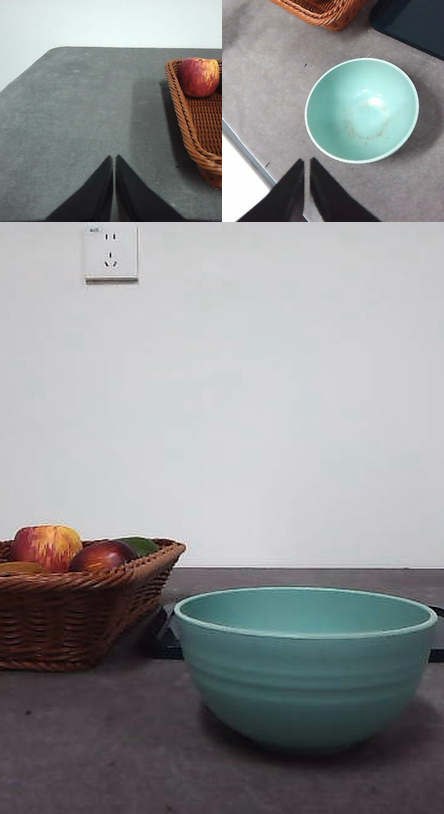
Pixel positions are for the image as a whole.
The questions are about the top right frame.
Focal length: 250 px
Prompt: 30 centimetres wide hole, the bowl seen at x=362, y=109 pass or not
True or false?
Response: True.

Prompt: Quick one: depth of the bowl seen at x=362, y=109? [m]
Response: 0.321

